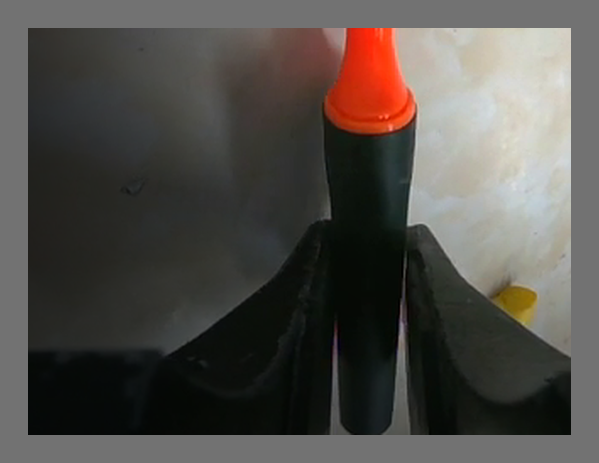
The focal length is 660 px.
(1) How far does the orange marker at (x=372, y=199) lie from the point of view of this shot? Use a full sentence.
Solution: The camera is separated from the orange marker at (x=372, y=199) by 11.6 cm.
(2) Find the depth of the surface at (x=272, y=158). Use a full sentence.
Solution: Judging by eye, the surface at (x=272, y=158) is 13.4 cm from the camera.
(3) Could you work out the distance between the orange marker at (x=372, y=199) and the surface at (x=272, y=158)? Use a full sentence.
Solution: The estimated distance from the surface at (x=272, y=158) to the orange marker at (x=372, y=199) is 2.7 cm.
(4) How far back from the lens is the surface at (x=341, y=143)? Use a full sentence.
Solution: Seen from the camera, the surface at (x=341, y=143) lies at a depth of 11.1 cm.
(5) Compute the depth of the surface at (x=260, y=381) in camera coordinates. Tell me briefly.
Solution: The scene depth at the surface at (x=260, y=381) is 7.1 cm.
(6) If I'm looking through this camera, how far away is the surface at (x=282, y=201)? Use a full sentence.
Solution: Along the camera's viewing axis, the surface at (x=282, y=201) is 14.1 cm out.
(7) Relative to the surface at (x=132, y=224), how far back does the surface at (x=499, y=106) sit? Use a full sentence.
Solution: The camera's distance to the surface at (x=499, y=106) is greater than its distance to the surface at (x=132, y=224) by 3.9 cm.
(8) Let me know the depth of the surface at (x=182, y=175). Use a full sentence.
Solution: The camera is separated from the surface at (x=182, y=175) by 12.5 cm.
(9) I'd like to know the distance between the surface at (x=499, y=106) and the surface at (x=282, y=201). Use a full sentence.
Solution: The Euclidean distance from the surface at (x=499, y=106) to the surface at (x=282, y=201) measures 6.4 cm.
